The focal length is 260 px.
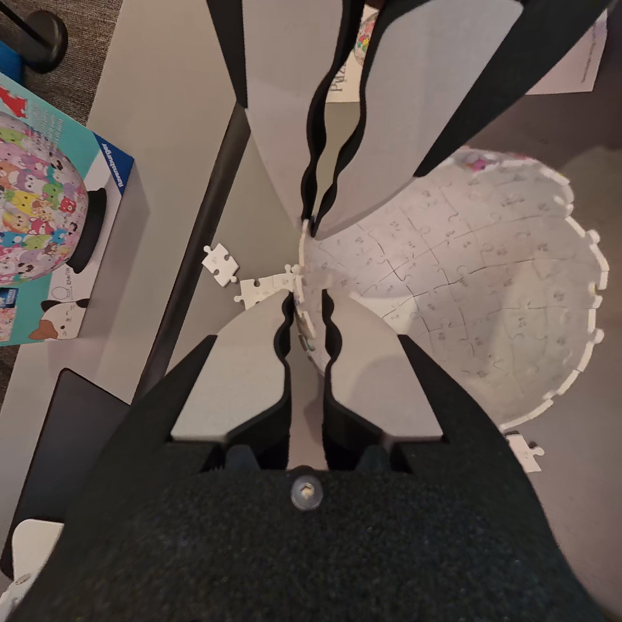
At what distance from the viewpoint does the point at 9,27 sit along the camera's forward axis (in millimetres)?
1146

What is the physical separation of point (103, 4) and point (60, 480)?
1.728 m

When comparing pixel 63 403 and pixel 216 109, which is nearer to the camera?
pixel 216 109

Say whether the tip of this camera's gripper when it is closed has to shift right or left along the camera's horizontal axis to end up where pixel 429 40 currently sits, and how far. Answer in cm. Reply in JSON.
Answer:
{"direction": "right", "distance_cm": 2.9}

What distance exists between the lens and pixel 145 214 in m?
0.251

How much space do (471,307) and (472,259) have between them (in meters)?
0.029

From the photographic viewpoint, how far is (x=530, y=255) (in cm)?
12.4

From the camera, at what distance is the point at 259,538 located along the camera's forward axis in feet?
0.142

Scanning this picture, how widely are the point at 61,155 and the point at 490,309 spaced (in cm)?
32.4

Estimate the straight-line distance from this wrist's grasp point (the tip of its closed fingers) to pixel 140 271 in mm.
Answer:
200

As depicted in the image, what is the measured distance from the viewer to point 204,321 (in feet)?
0.782

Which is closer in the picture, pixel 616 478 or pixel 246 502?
pixel 246 502

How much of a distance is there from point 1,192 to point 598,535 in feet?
1.533

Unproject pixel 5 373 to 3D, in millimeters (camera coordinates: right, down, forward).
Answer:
(-1426, 293, 1220)

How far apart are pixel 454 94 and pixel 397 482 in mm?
93

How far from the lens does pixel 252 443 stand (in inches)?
2.67

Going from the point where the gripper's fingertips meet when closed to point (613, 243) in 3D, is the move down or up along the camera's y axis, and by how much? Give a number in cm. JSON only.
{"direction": "up", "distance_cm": 3.5}

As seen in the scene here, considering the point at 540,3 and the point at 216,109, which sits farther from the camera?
the point at 216,109

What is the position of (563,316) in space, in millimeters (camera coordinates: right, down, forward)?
(107, 2, 110)

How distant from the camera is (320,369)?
0.425 ft

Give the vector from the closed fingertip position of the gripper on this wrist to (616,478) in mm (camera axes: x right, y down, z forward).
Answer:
(201, 119, 28)

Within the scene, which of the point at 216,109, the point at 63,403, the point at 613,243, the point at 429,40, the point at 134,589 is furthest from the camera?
the point at 63,403

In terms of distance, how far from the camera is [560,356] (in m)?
0.107

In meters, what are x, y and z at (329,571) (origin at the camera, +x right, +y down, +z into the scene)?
(0.003, 0.040, 0.040)

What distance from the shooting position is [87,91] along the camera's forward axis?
3.561 feet

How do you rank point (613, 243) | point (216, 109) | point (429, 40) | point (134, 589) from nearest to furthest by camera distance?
point (134, 589) < point (429, 40) < point (613, 243) < point (216, 109)
